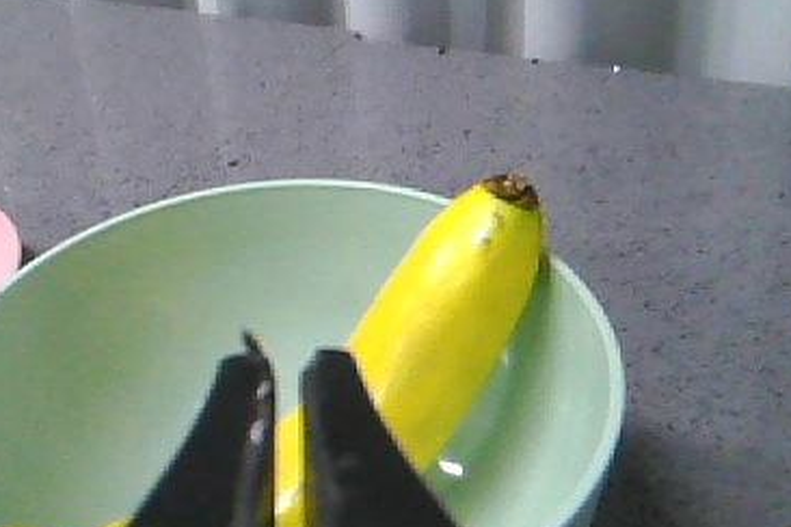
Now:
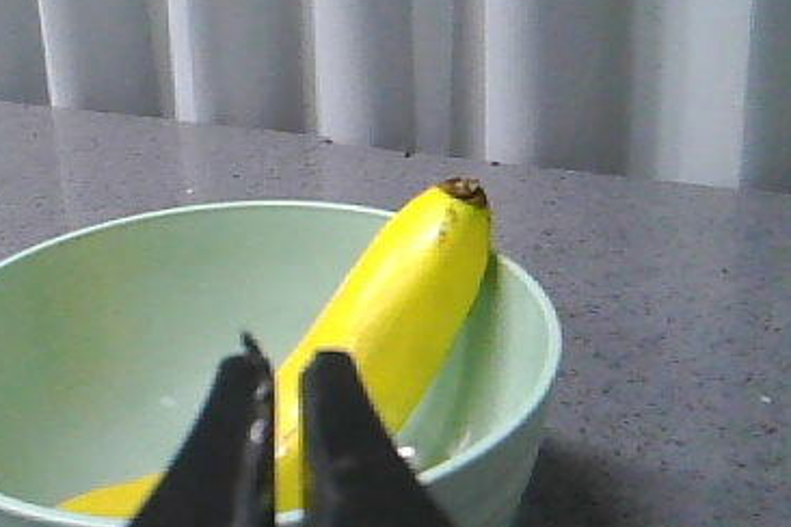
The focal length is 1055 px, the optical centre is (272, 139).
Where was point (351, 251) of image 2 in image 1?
[395, 237]
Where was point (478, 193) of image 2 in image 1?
[527, 193]
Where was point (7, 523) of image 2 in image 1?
out of view
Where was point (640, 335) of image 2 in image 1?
[692, 277]
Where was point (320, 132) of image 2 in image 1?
[349, 25]
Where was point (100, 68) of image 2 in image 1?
out of view
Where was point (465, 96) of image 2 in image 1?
out of view
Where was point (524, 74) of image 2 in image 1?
out of view
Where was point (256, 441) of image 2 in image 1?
on the gripper
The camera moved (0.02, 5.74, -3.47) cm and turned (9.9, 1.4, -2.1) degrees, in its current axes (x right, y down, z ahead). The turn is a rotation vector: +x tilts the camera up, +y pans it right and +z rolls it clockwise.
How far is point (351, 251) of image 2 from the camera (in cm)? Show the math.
Same point in image 1: (395, 237)
Lens distortion: small
Without the rotation = (395, 237) rotated by (-9.9, -1.4, 2.1) degrees = (365, 429)
Disparity in y = 429 − 251 = 178 px
Pixels from centre = 429 − 139 = 290 px
Depth = (focal length × move down − pixels from centre × move ahead) ÷ disparity = (1055 × 5.74 − 290 × (-3.47)) ÷ 178 = (6055.7 − (-1006.3)) ÷ 178 = 7062 ÷ 178 = 39.7 cm
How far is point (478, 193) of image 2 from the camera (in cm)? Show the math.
Same point in image 1: (527, 193)
Lens distortion: small
Without the rotation = (527, 193) rotated by (-9.9, -1.4, 2.1) degrees = (500, 388)
Disparity in y = 388 − 193 = 195 px
Pixels from centre = 388 − 139 = 249 px
Depth = (focal length × move down − pixels from centre × move ahead) ÷ disparity = (1055 × 5.74 − 249 × (-3.47)) ÷ 195 = (6055.7 − (-864.03)) ÷ 195 = 6919.73 ÷ 195 = 35.5 cm
